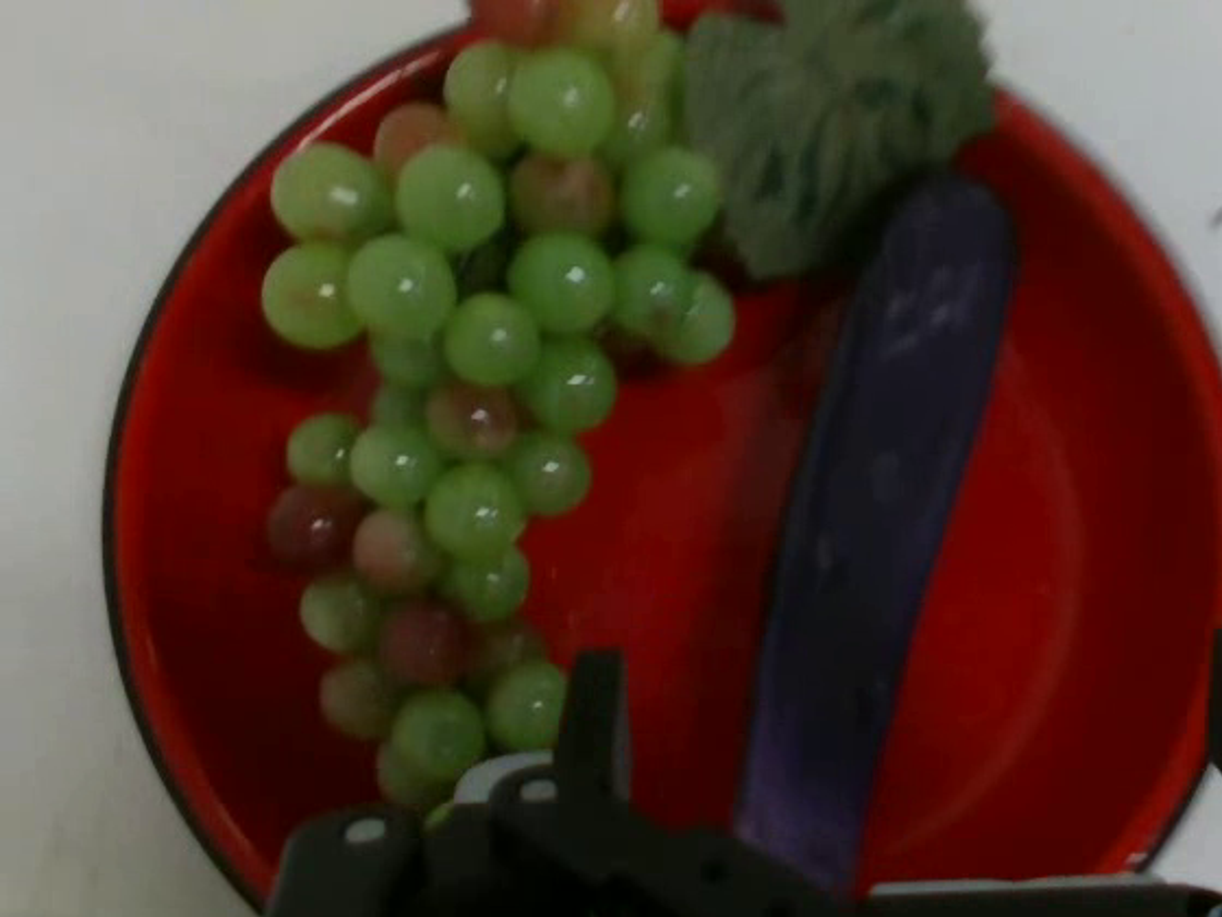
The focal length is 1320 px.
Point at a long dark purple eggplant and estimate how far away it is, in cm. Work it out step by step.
Position in the image: (895, 426)
Edge pixels: (790, 504), (939, 546)
Apparent size = sqrt((939 - 790)^2 + (546 - 504)^2) = 155 px
True size ≈ 3.2 cm
Distance from the camera = focal length * true size / apparent size = 1320 * 3.2 / 155 = 27.3 cm
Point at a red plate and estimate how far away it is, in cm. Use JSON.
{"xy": [1044, 754], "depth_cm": 28.8}
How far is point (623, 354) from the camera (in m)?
0.31
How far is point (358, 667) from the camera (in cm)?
26.2
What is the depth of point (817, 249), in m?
0.29
